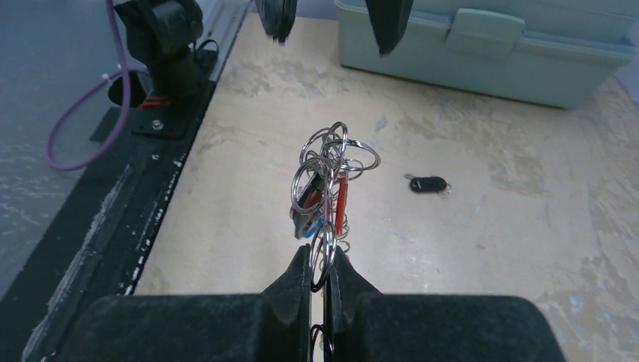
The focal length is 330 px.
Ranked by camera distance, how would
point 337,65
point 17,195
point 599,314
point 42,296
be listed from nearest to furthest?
point 42,296 < point 599,314 < point 17,195 < point 337,65

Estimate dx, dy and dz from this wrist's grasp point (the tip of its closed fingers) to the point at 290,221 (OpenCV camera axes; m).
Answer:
(-0.039, 0.016, 0.236)

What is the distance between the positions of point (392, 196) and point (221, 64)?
1.187 ft

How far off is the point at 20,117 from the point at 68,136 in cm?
8.0

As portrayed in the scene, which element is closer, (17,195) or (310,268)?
(310,268)

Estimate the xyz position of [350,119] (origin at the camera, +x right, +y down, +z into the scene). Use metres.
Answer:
(0.036, -0.098, 0.489)

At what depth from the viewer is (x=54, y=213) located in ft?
1.19

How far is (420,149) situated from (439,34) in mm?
166

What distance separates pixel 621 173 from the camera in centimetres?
46.4

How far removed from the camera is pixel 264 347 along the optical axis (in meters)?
0.04

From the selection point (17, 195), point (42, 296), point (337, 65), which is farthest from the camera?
point (337, 65)

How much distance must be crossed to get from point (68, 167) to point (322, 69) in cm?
39.0

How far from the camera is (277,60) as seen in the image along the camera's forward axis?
565mm

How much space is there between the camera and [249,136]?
18.02 inches

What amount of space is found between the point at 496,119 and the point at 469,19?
161 mm

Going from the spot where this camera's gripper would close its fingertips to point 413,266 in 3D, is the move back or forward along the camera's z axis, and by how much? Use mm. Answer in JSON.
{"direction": "forward", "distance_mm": 213}

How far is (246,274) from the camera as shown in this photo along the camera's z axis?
0.34 metres

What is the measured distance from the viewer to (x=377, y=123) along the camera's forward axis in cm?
48.9

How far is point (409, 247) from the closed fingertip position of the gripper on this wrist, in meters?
0.25

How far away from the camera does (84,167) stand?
401 mm

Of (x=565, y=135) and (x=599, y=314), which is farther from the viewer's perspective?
(x=565, y=135)

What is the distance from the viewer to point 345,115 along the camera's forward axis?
495 millimetres

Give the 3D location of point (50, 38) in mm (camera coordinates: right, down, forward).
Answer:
(-464, -247, 545)

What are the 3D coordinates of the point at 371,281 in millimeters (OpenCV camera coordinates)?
(49, 102, 349)

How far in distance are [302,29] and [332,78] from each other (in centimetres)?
16.0

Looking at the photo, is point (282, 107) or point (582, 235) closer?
point (582, 235)

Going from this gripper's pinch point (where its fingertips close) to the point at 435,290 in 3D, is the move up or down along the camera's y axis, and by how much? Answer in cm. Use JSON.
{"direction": "down", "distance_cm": 8.6}
